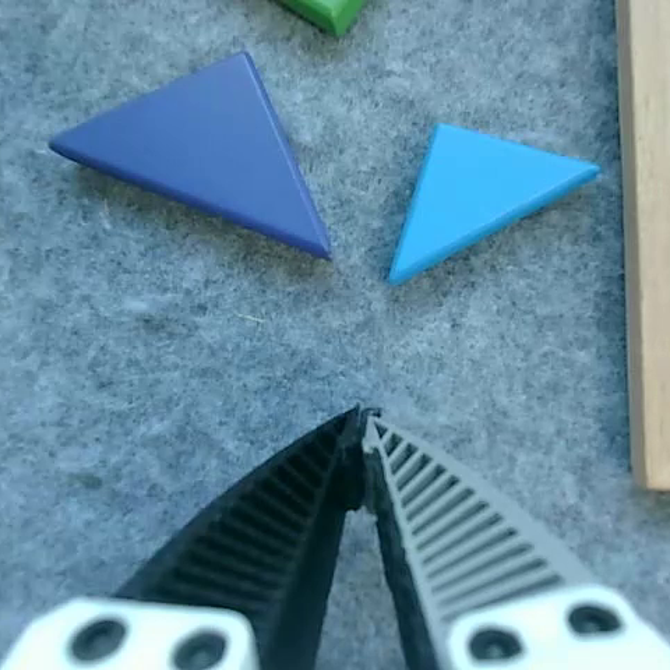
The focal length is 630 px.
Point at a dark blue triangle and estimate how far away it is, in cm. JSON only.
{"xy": [201, 140], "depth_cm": 13.0}
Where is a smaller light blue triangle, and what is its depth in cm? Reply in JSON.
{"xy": [480, 182], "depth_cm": 12.6}
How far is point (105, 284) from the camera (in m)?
0.139
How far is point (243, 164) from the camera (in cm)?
12.9
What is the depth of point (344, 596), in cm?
12.9
